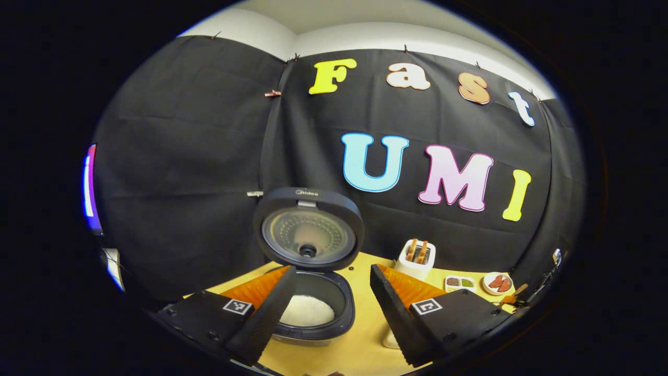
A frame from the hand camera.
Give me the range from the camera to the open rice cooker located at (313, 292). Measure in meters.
0.359 m
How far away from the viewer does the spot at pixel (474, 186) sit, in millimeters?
561 mm
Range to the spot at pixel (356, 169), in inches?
31.3 in
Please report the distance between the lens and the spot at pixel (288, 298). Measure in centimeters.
10.7 cm
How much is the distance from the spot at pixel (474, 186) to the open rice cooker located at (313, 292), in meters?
0.784 m
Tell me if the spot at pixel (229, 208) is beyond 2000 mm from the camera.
No
